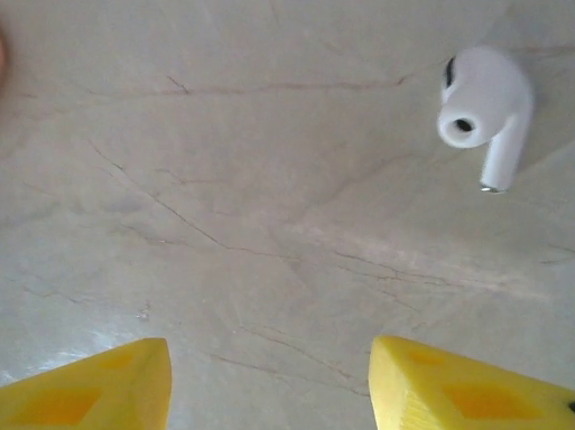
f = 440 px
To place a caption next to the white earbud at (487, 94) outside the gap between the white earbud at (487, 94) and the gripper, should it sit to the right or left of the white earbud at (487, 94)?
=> Right
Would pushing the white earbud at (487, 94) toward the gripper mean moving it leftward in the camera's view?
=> Yes
